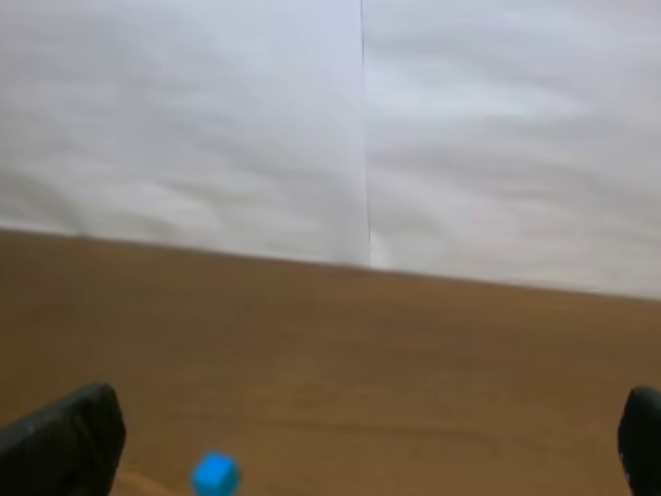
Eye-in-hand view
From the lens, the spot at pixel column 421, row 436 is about 0.469 m away.
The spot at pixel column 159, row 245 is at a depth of 0.846 m.
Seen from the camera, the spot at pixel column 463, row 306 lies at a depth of 0.632 m.
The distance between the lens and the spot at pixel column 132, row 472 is 0.469 m.
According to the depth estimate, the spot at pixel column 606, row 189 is 0.574 m from the camera.
